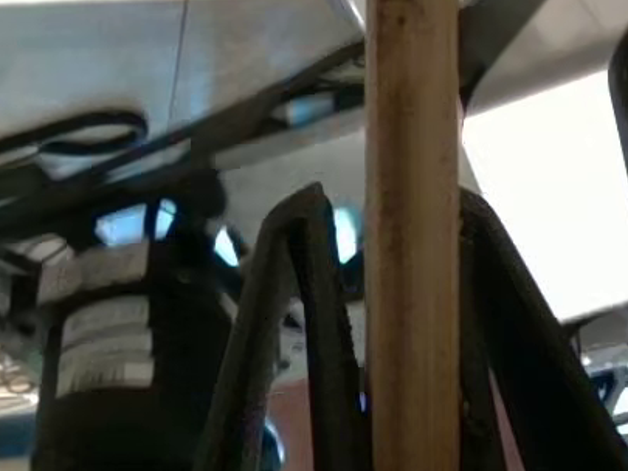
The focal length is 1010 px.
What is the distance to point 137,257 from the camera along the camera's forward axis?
0.392m

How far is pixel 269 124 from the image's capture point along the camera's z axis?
0.362 meters

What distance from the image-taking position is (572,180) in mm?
378

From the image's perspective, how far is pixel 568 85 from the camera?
0.338 meters

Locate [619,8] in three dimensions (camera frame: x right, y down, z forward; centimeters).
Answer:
(10.0, -7.4, 33.4)

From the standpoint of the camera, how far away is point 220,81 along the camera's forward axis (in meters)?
1.326

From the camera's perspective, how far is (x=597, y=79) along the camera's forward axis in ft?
1.110

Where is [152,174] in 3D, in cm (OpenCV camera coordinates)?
(-6.0, -2.3, 37.5)

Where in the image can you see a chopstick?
[410, 87]

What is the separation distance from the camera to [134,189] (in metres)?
0.379

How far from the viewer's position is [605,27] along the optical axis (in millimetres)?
334
